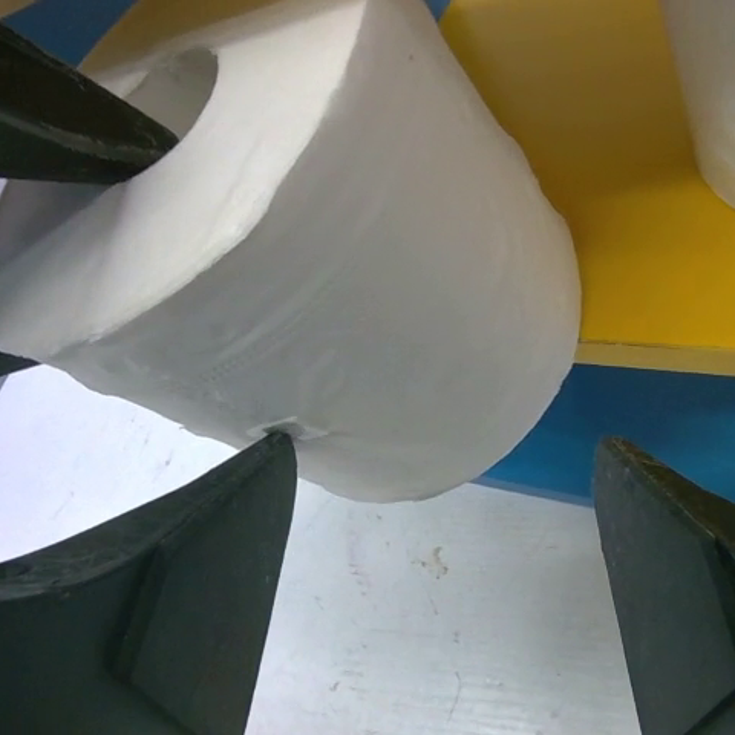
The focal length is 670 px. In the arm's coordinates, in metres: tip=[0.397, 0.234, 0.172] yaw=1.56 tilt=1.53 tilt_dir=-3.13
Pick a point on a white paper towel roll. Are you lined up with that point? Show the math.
White paper towel roll: at (316, 287)
Spot straight below the gripper: (444, 447)
Error right in the image ≈ 0.003 m
Error up in the image ≈ 0.003 m
Image right, in the arm's axes = (cos(yaw), sin(yaw)) = (cos(1.56), sin(1.56)) = (0.011, 1.000)
Image up, in the arm's axes = (-sin(yaw), cos(yaw)) = (-1.000, 0.011)
Move = error right · image right + error up · image up = 0.003 · (0.011, 1.000) + 0.003 · (-1.000, 0.011) = (-0.003, 0.003) m
Target = tip + move = (0.397, 0.234) + (-0.003, 0.003) = (0.394, 0.237) m
Length of the move = √((-0.003)² + 0.003²) = 0.004 m
Lined up (within 0.02 m)? 0.004 < 0.02, so yes
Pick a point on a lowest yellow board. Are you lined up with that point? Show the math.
Lowest yellow board: at (717, 297)
Spot straight below the gripper: (444, 447)
Error right in the image ≈ 0.065 m
Error up in the image ≈ 0.040 m
Image right, in the arm's axes = (cos(yaw), sin(yaw)) = (cos(1.56), sin(1.56)) = (0.011, 1.000)
Image up, in the arm's axes = (-sin(yaw), cos(yaw)) = (-1.000, 0.011)
Move = error right · image right + error up · image up = 0.065 · (0.011, 1.000) + 0.040 · (-1.000, 0.011) = (-0.039, 0.065) m
Target = tip + move = (0.397, 0.234) + (-0.039, 0.065) = (0.358, 0.299) m
Length of the move = √((-0.039)² + 0.065²) = 0.076 m
Lined up (within 0.02 m)? 0.076 ≥ 0.02, so no
